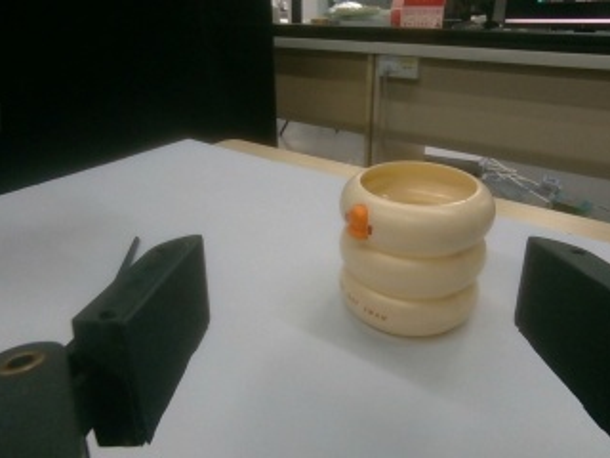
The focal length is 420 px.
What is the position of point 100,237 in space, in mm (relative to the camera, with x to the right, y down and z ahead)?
(-205, 9, 424)

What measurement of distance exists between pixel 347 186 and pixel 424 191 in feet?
0.231

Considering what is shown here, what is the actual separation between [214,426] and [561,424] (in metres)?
0.195

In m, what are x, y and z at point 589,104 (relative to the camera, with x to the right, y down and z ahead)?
(0.966, -0.424, 1.352)

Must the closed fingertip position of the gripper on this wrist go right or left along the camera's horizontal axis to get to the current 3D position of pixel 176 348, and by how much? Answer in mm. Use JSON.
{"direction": "left", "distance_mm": 39}

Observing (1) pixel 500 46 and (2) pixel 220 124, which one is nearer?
(1) pixel 500 46

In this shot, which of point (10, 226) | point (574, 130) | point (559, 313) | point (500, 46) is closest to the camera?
point (559, 313)

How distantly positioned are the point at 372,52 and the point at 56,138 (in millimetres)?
1173

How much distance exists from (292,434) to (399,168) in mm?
197

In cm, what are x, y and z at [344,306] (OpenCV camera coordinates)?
(3.1, 6.0, 32.1)

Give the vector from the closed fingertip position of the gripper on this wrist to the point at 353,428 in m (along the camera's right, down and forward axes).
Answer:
(0.013, 0.105, 0.117)

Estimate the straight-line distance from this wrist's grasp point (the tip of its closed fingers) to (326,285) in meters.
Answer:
0.238

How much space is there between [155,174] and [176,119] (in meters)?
1.048

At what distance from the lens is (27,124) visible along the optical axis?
1166mm

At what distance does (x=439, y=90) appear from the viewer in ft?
5.279

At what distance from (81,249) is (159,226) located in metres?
0.075

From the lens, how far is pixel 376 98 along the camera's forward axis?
1757 millimetres

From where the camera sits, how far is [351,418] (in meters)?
0.235

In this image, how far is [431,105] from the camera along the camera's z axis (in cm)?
165.8

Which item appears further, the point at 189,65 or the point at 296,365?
the point at 189,65

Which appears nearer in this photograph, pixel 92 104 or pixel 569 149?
pixel 92 104

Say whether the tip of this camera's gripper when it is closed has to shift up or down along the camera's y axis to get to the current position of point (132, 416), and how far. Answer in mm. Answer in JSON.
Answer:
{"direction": "down", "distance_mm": 24}

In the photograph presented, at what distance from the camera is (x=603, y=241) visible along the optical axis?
0.430 metres

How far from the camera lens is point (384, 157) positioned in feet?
6.238

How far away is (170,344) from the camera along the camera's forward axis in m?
0.079

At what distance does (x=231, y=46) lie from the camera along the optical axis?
147.7cm

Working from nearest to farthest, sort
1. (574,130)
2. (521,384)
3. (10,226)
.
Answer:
1. (521,384)
2. (10,226)
3. (574,130)
